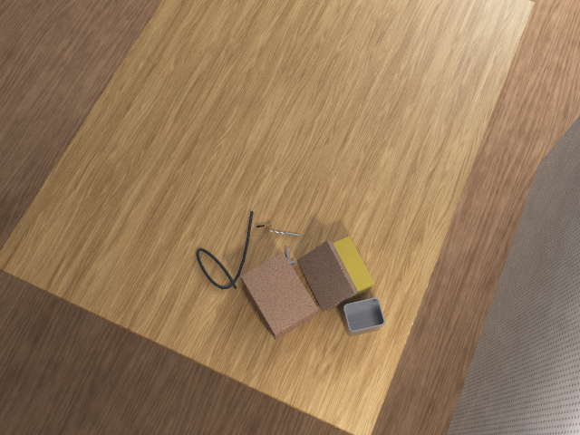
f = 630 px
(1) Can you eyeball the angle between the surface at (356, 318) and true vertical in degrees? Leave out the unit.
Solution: 90
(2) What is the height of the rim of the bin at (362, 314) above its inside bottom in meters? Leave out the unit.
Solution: 0.044
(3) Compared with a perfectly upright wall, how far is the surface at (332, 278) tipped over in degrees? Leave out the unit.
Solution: 56
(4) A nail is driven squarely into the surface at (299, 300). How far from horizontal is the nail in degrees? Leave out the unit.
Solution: 90
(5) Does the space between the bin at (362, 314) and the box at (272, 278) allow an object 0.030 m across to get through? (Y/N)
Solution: Y
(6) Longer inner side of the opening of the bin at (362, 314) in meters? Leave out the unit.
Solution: 0.063
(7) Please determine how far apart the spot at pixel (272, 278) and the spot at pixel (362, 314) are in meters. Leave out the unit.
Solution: 0.187
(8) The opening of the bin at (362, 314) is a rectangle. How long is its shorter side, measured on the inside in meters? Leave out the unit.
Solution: 0.048
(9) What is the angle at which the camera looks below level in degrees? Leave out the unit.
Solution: 69
